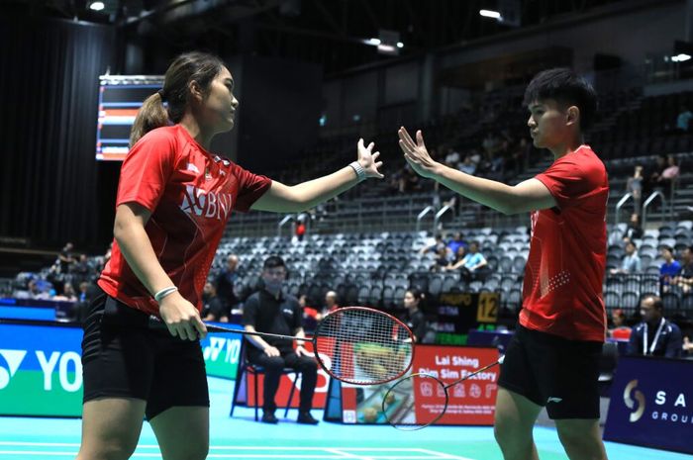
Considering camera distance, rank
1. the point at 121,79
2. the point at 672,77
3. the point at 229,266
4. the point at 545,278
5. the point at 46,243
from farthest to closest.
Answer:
the point at 46,243 → the point at 672,77 → the point at 121,79 → the point at 229,266 → the point at 545,278

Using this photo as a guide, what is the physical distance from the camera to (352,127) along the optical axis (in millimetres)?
34594

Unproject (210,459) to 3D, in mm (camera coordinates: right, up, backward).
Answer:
(-911, -1537, -6766)

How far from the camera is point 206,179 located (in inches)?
118

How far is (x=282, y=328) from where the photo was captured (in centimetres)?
930

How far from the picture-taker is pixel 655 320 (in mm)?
9383

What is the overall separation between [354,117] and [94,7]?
13.6m

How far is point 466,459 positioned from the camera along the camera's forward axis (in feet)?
23.6

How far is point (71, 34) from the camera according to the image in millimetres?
28656

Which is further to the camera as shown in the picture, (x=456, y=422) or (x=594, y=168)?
(x=456, y=422)

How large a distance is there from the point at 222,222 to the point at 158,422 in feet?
2.05

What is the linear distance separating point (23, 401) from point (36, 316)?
564 cm

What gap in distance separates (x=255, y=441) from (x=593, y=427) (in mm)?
4717

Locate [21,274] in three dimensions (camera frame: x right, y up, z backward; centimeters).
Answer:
(-850, -116, -2641)

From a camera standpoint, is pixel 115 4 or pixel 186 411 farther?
pixel 115 4

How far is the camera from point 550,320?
3.47 metres

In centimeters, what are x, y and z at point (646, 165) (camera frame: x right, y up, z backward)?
(563, 121, -1895)

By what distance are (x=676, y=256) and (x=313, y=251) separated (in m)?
9.56

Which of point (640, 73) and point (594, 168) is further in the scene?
point (640, 73)

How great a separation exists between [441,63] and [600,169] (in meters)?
28.9

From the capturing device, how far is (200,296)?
308cm

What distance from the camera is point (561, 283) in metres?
3.47

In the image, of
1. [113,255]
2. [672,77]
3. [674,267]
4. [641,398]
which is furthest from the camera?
[672,77]
